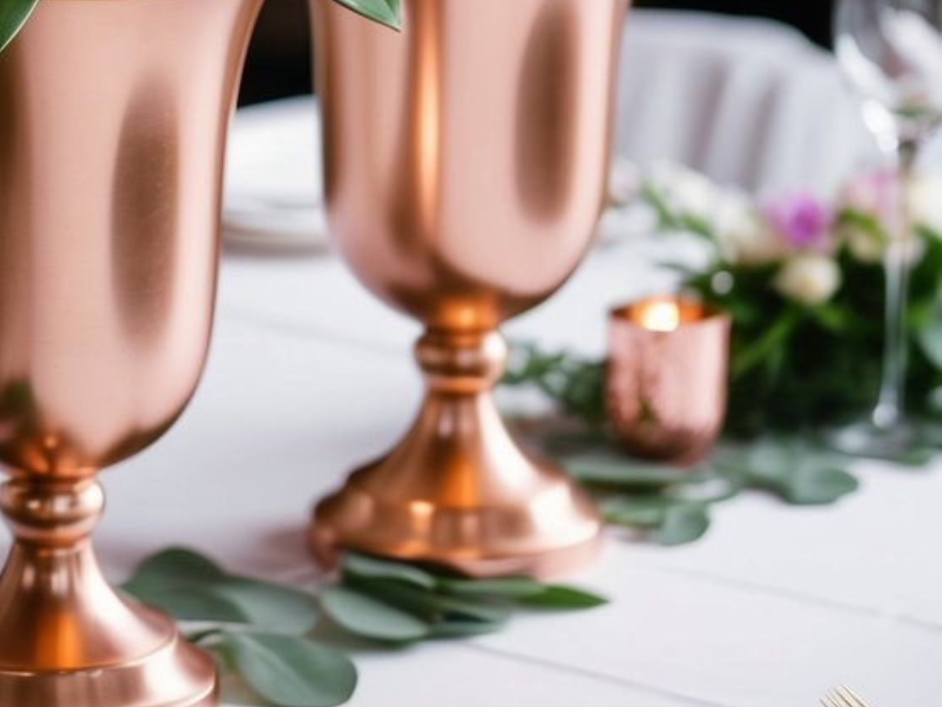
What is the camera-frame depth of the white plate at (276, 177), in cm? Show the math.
Opposite edges: (266, 103), (278, 255)
Physical size across the line of sight: about 8.0 cm
Size in the image = sqrt((278 - 266)^2 + (255 - 103)^2) = 152 px
Focal length: about 4940 px
Depth = focal length * physical size / size in the image = 4940 * 8.0 / 152 = 260.0 cm
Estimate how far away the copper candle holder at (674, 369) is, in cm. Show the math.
Opposite edges: (667, 295), (667, 461)
Physical size across the line of sight: about 7.2 cm
Size in the image = 461 - 295 = 166 px
Depth = focal length * physical size / size in the image = 4940 * 7.2 / 166 = 214.3 cm
